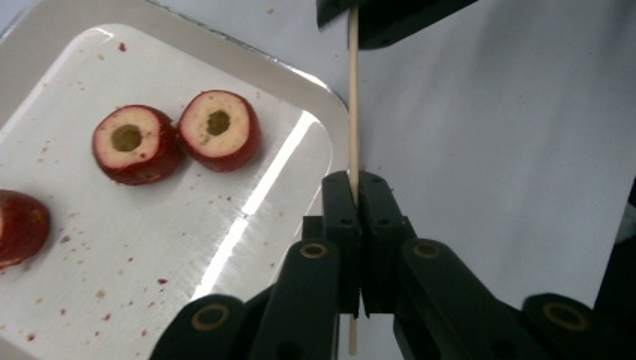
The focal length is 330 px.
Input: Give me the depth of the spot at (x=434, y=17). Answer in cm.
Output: Looks like 9.4 centimetres.
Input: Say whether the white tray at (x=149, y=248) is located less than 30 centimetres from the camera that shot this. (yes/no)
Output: Yes.
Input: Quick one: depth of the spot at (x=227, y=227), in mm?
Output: Maybe 132 millimetres.
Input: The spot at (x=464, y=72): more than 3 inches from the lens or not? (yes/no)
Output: Yes.
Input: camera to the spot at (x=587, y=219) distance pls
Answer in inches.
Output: Around 5.4 inches.
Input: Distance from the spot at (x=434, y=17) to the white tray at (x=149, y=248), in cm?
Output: roughly 13.1 centimetres
